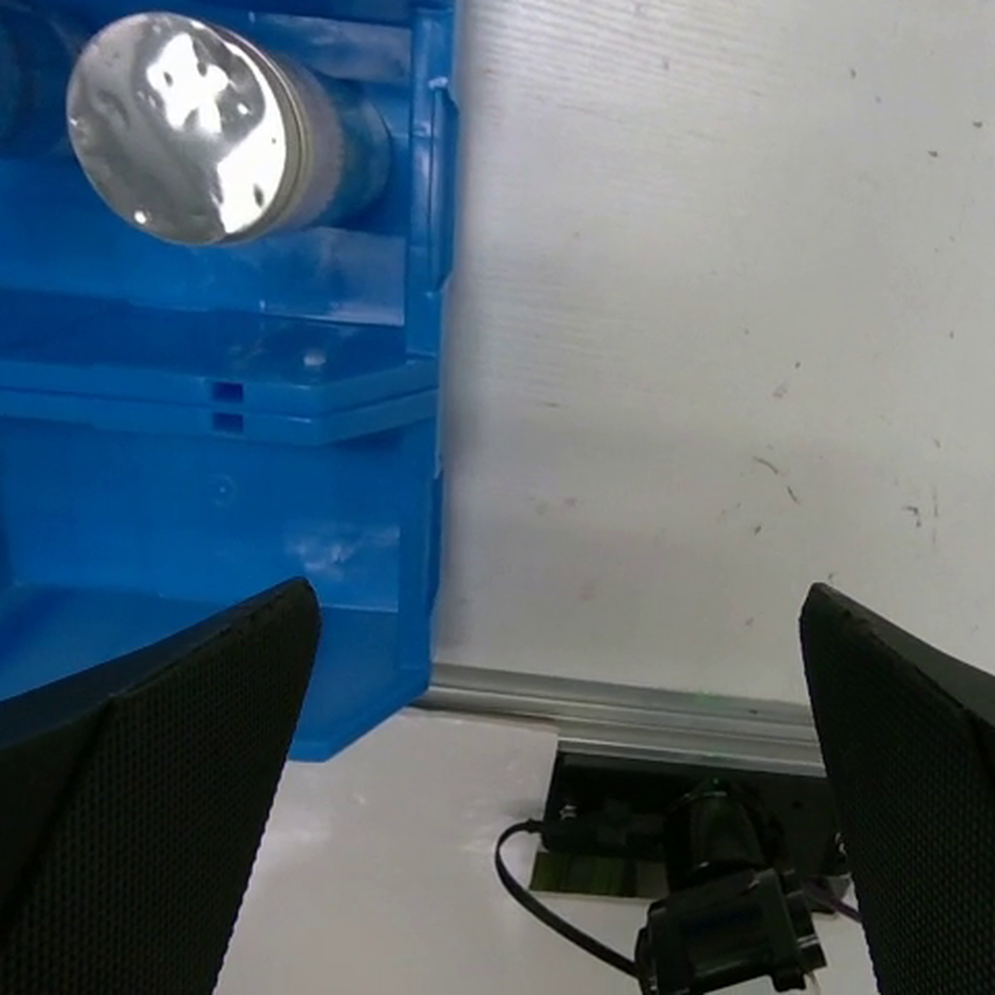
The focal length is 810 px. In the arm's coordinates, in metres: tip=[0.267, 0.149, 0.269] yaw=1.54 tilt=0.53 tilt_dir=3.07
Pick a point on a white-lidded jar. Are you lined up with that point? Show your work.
White-lidded jar: at (210, 139)
Going straight down, the gripper lands at: (565, 356)
Error right in the picture ≈ -0.092 m
Error up in the picture ≈ 0.083 m
Picture right, in the arm's axes = (cos(yaw), sin(yaw)) = (cos(1.54), sin(1.54)) = (0.031, 1.000)
Picture up, in the arm's axes = (-sin(yaw), cos(yaw)) = (-1.000, 0.031)
Move = error right * picture right + error up * picture up = -0.092 * (0.031, 1.000) + 0.083 * (-1.000, 0.031) = (-0.086, -0.089) m
Goal = tip + move = (0.267, 0.149) + (-0.086, -0.089) = (0.181, 0.060) m
Distance to move = sqrt((-0.086)^2 + (-0.089)^2) = 0.124 m
Lined up (within 0.02 m)? 0.124 >= 0.02, so no
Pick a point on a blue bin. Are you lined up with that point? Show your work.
Blue bin: at (173, 430)
Going straight down, the gripper lands at: (565, 356)
Error right in the picture ≈ -0.136 m
Error up in the picture ≈ -0.006 m
Picture right, in the arm's axes = (cos(yaw), sin(yaw)) = (cos(1.54), sin(1.54)) = (0.031, 1.000)
Picture up, in the arm's axes = (-sin(yaw), cos(yaw)) = (-1.000, 0.031)
Move = error right * picture right + error up * picture up = -0.136 * (0.031, 1.000) + (-0.006) * (-1.000, 0.031) = (0.002, -0.136) m
Goal = tip + move = (0.267, 0.149) + (0.002, -0.136) = (0.269, 0.013) m
Distance to move = sqrt(0.002^2 + (-0.136)^2) = 0.136 m
Lined up (within 0.02 m)? 0.136 >= 0.02, so no
